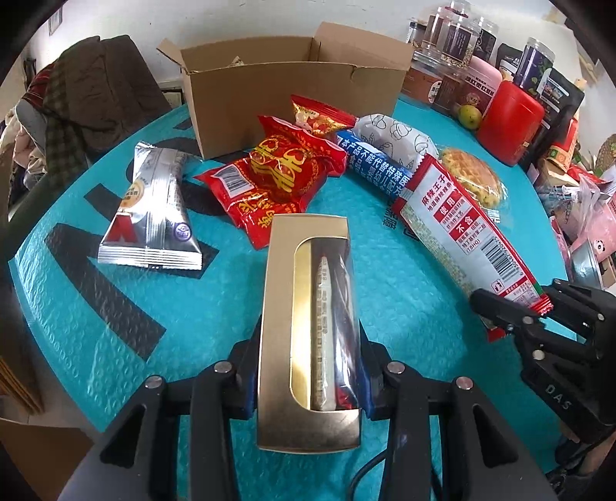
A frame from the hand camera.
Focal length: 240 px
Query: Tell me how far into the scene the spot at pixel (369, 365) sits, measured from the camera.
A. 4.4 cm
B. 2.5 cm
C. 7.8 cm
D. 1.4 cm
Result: C
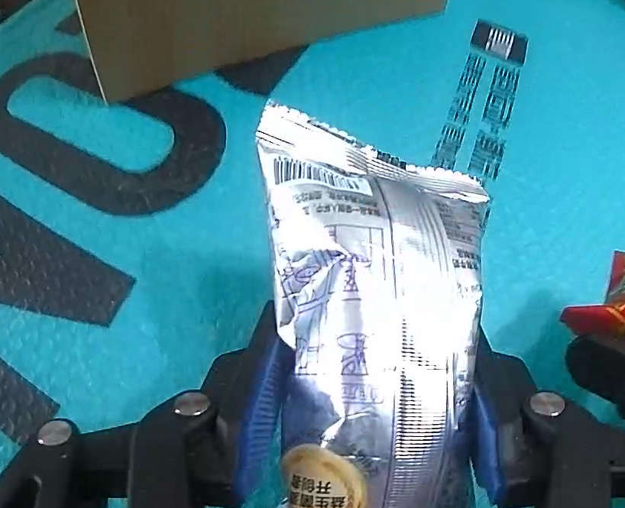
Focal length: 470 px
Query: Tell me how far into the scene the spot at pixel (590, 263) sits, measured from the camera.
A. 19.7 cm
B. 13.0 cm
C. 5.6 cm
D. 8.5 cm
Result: A
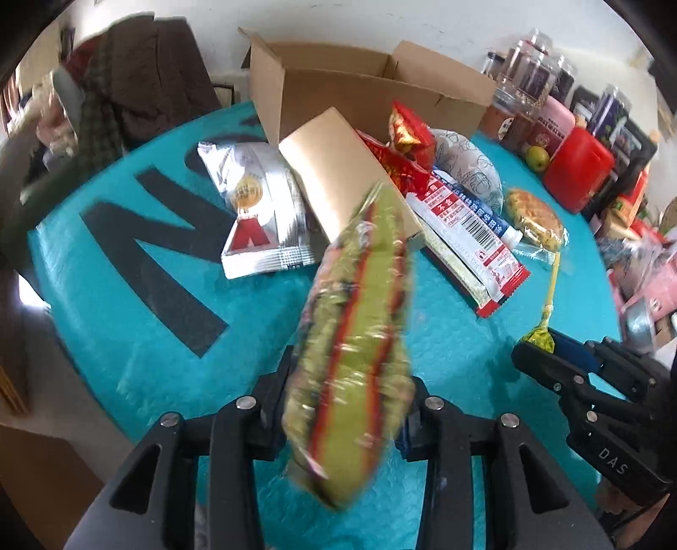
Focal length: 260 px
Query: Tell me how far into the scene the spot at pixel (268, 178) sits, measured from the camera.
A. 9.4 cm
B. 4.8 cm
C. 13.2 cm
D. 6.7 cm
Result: C
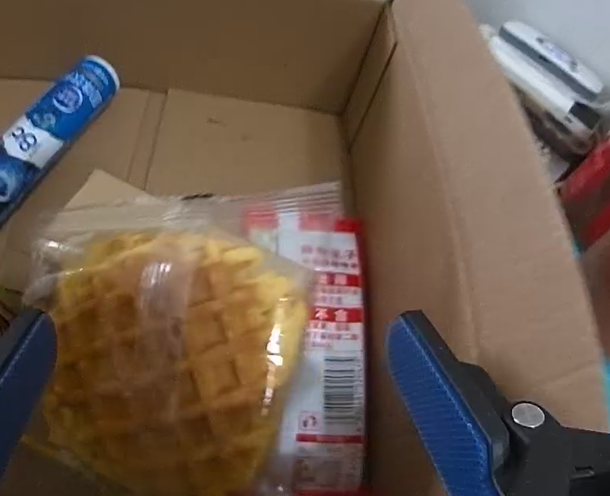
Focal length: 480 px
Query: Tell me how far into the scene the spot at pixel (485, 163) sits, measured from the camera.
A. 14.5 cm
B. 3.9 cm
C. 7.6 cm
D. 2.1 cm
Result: A
